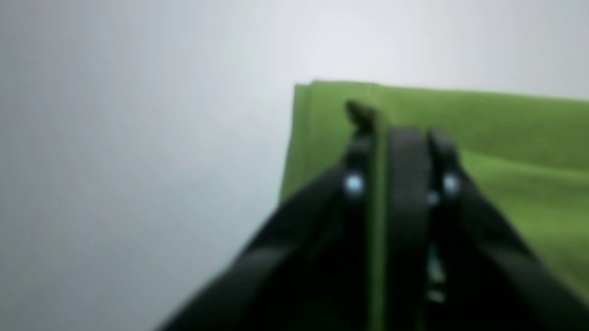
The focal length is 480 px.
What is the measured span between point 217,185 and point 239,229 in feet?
0.054

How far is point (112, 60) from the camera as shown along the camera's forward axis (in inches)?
7.25

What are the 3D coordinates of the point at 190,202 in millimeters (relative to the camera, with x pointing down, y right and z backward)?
(12, -31, -161)

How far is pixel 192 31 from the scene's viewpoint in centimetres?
18.2

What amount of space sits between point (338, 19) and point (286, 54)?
22 millimetres

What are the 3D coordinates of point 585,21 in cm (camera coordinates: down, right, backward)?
(-5.1, 10.1, -15.4)

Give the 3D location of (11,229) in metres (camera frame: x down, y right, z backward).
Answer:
(0.021, -0.086, -0.170)

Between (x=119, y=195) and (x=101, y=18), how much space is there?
6.8 cm

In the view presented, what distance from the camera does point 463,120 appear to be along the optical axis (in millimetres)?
143

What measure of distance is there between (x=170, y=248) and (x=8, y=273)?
0.165 feet

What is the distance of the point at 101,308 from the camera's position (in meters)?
0.155

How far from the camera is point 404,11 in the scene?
169mm

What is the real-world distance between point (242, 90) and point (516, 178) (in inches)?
3.71

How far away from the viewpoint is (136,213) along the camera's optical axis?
163 millimetres

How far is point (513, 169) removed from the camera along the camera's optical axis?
13.5 centimetres

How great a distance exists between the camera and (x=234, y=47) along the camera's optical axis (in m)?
0.177

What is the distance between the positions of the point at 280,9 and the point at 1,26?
100 millimetres

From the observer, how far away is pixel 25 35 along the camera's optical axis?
19.4 cm
